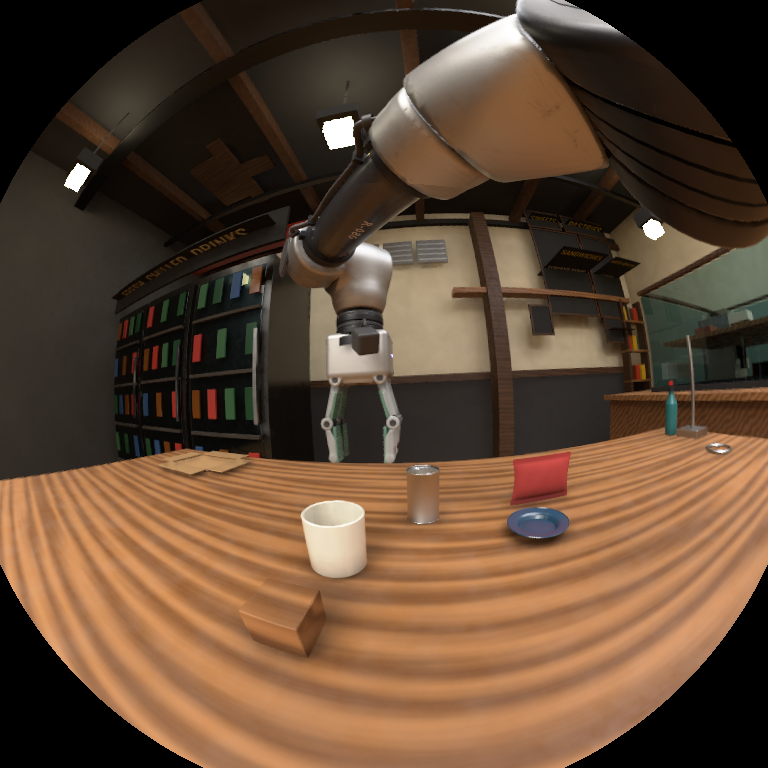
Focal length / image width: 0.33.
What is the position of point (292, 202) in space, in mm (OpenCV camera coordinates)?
(-1382, -2741, 3014)

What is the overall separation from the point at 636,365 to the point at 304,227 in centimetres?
479.5

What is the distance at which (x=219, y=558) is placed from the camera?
0.26 m

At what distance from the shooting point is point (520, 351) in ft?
10.73

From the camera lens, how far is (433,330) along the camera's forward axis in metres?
3.45

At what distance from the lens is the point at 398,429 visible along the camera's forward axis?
30.8 centimetres

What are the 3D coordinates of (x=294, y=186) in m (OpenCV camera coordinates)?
(-1.133, -2.501, 2.424)

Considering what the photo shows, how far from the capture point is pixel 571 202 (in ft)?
8.55

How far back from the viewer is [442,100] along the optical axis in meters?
0.06

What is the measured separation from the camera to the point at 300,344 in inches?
83.15

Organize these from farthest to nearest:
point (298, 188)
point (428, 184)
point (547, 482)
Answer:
point (298, 188)
point (547, 482)
point (428, 184)

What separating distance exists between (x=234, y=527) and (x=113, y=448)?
12.705ft

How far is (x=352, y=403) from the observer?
3494 millimetres

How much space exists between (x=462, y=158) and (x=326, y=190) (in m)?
3.94

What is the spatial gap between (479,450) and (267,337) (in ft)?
9.59

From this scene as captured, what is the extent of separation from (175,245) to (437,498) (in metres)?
5.39

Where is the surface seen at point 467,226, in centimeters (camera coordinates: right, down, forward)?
(134.9, -254.5, 344.2)

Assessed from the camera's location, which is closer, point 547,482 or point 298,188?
point 547,482

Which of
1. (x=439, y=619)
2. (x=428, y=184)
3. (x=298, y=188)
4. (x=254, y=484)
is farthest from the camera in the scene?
(x=298, y=188)

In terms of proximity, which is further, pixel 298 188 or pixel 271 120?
pixel 298 188

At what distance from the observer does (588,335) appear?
3.11 meters

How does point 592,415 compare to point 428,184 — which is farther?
point 592,415

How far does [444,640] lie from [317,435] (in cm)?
357.6
